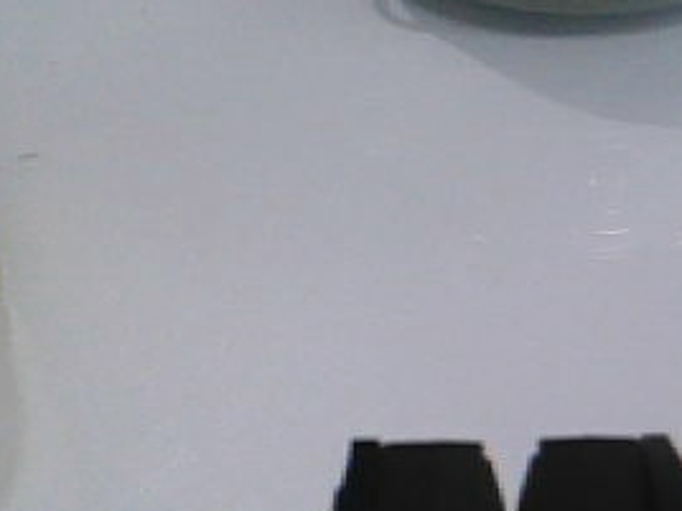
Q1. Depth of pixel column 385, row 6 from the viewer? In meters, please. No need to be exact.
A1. 0.66 meters

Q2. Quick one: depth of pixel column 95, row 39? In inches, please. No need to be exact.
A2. 26 inches

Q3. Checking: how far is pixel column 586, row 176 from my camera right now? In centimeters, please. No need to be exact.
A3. 52 centimeters

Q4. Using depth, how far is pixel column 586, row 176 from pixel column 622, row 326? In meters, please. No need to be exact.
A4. 0.10 meters

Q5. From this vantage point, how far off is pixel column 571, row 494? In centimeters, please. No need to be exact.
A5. 11 centimeters

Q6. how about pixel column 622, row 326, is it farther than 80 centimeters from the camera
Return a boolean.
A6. False

